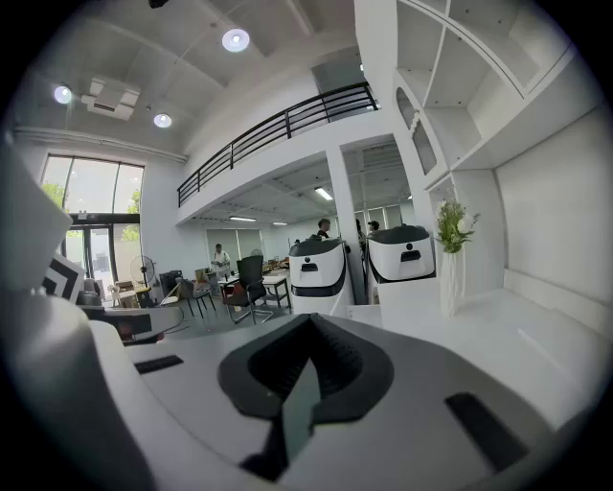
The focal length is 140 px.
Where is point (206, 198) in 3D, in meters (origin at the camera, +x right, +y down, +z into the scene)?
(-2.523, -1.165, 2.979)

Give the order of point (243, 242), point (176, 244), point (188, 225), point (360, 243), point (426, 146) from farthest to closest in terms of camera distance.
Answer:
point (243, 242) > point (188, 225) > point (176, 244) > point (360, 243) > point (426, 146)

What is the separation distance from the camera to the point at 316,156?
203.2cm

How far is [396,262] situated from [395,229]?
0.261 meters

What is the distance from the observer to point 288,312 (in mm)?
2350

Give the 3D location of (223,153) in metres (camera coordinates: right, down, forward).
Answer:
(-2.128, -2.258, 2.888)

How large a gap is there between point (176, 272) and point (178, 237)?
3.637ft

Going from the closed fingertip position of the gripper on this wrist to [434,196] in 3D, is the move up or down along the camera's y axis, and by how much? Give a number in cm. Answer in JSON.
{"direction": "up", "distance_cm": 32.6}

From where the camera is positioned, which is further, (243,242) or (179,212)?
(243,242)

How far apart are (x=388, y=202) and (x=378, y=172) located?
1593 millimetres

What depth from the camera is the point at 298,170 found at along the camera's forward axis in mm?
2817

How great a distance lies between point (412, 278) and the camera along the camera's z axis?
39.27 inches

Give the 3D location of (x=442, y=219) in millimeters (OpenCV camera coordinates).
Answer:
(386, -79, 336)

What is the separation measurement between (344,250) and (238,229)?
15.778 feet

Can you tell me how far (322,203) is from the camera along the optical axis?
15.395ft

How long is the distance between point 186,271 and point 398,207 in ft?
24.203

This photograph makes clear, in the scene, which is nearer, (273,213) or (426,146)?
(426,146)

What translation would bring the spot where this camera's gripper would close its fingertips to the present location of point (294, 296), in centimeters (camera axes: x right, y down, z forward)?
(-15.1, 44.5, 126.7)

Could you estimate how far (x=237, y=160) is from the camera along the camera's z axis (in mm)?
2711

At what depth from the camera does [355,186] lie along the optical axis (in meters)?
3.859

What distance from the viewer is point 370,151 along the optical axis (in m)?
2.350

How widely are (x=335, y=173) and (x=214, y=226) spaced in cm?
469.4

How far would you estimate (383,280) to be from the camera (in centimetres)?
109.6

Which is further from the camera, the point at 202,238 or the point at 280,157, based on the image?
the point at 202,238

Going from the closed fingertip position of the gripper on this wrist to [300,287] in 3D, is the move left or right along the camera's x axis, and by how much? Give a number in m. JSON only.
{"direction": "left", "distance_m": 0.090}

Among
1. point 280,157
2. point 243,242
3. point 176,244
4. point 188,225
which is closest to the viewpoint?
point 280,157

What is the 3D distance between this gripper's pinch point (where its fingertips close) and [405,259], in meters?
1.175
